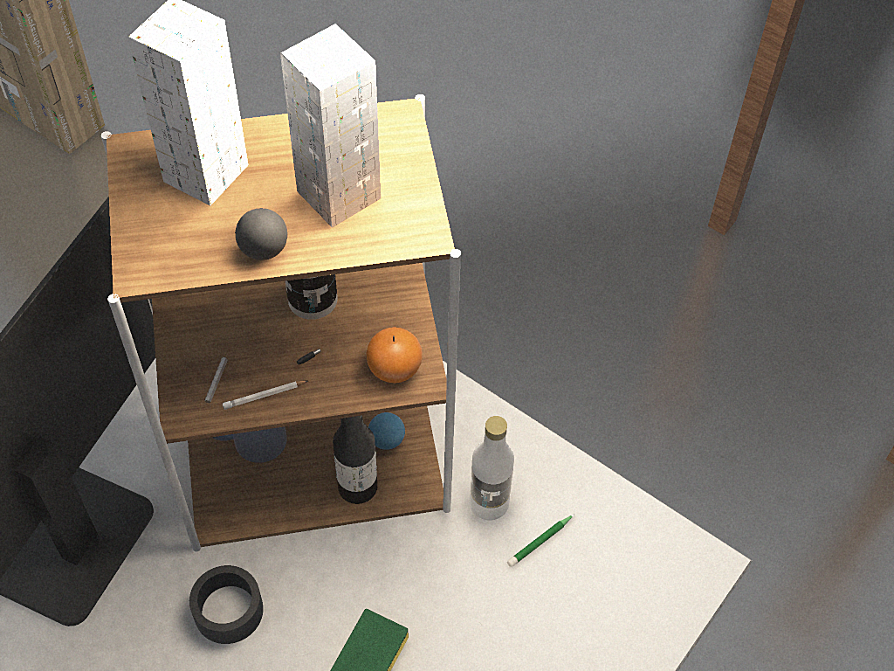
farther from camera: the box at (333, 123) than the marker at (538, 542)? True or false? Answer: False
Going by depth from the camera, is the spot at pixel (256, 134) the nearer one relative to the spot at pixel (328, 439)? True or false? Answer: True
Straight-line distance, the monitor at (58, 428) to the box at (333, 123) (centimetres)? Roughly is fine. Answer: 67 cm
